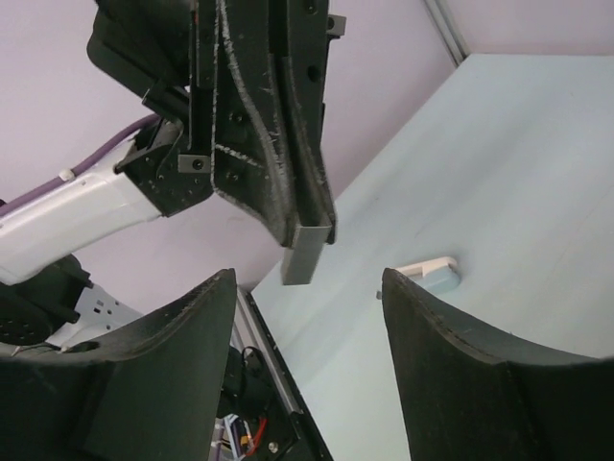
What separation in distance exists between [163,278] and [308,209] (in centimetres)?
70.8

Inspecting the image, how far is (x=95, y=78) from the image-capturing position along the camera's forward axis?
0.597m

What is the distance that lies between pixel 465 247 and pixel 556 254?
116 millimetres

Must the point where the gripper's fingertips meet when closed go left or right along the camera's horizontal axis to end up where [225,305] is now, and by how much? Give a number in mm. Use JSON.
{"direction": "left", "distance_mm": 27}

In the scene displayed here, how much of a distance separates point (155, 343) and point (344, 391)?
50.6 centimetres

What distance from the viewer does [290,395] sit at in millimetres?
590

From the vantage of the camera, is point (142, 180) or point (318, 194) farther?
point (142, 180)

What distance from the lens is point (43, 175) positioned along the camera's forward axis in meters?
0.627

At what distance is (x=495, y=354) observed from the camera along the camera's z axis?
0.211 ft

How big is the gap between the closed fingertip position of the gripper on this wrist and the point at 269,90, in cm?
8.5

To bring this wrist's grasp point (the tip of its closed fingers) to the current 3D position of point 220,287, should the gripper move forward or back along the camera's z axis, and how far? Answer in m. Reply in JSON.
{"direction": "back", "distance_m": 0.029}

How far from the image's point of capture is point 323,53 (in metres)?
0.182

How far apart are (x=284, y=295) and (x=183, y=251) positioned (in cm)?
22.8

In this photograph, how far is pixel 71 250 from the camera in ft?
1.145

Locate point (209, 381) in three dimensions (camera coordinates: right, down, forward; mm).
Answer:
(-29, 42, 105)

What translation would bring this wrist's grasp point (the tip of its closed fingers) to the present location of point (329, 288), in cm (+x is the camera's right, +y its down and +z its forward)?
(3.4, 8.3, 52.6)

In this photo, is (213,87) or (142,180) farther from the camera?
(142,180)

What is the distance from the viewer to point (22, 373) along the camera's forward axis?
0.042 meters

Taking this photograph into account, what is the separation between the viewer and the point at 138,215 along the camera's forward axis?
32.7 centimetres

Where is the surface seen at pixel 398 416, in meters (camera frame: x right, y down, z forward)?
(0.108, 0.227, 0.461)

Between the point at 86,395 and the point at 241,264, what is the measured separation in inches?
31.13

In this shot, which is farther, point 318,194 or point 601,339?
point 601,339

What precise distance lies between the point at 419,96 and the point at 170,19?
691mm

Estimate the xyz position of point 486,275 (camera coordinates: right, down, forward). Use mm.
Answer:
(230, 55, 489)

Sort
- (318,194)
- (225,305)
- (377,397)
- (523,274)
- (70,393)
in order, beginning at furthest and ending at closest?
(377,397) > (523,274) > (318,194) > (225,305) > (70,393)

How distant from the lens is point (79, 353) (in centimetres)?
6.8

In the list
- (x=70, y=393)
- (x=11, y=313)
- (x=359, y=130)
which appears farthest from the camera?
(x=359, y=130)
